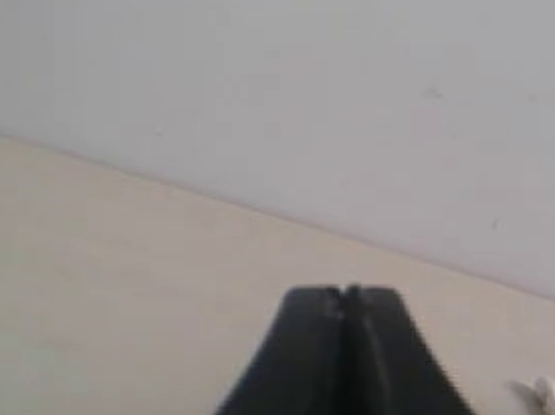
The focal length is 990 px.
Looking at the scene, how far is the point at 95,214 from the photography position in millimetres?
638

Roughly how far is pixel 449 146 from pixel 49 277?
0.295 m

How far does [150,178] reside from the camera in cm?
71.7

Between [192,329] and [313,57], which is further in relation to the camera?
[313,57]

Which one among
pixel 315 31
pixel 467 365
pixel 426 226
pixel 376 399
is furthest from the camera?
pixel 426 226

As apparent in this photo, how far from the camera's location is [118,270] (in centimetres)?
58.5

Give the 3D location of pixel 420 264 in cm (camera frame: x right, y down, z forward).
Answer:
(10.4, 4.2, 72.6)

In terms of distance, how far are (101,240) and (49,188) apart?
6.5cm

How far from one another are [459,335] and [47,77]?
12.84 inches

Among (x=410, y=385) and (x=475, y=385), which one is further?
(x=475, y=385)

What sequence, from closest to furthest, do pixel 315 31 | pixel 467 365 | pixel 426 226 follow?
pixel 467 365 → pixel 315 31 → pixel 426 226

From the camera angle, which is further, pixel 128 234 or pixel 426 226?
pixel 426 226

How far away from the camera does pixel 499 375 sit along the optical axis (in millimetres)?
620

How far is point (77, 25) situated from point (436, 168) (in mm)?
270

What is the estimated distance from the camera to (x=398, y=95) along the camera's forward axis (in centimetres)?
68.5

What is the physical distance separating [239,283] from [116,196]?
0.364 ft

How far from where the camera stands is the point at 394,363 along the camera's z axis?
0.097 meters

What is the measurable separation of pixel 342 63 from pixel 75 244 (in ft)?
0.708

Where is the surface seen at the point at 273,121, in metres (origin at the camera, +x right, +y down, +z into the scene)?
(-0.003, -0.060, 0.697)

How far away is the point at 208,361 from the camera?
0.535 m

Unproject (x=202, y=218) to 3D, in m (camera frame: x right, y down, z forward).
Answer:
(-0.050, 0.007, 0.680)

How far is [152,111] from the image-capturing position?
0.696m

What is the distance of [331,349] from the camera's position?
0.328 feet
